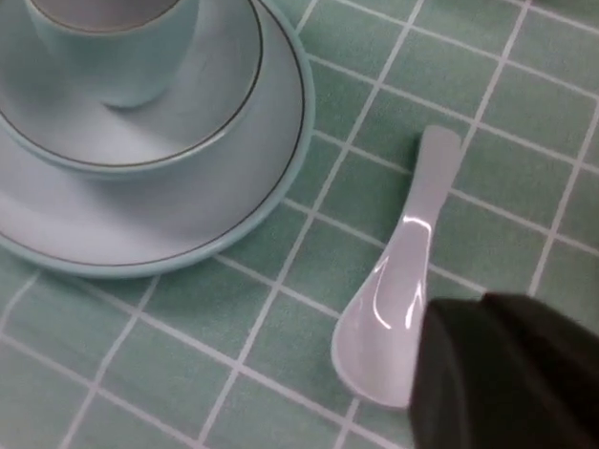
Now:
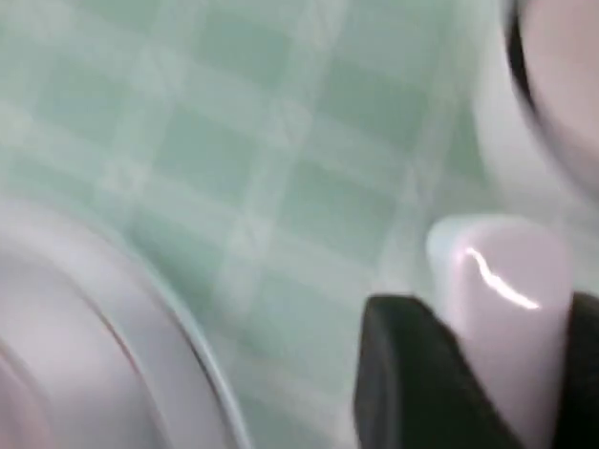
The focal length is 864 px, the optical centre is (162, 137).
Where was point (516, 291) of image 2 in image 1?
moved
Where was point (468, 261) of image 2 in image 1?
moved
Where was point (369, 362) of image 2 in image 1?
on the gripper
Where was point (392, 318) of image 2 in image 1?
on the gripper
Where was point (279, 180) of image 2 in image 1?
out of view
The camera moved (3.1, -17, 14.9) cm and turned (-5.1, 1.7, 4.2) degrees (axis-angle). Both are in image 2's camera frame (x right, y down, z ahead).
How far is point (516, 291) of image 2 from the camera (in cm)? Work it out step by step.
In image 1: it moved, so can't triangulate
Depth by eye ≈ 10.9 cm
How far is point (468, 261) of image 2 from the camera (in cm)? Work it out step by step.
In image 1: it moved, so can't triangulate
Depth by eye ≈ 11.3 cm
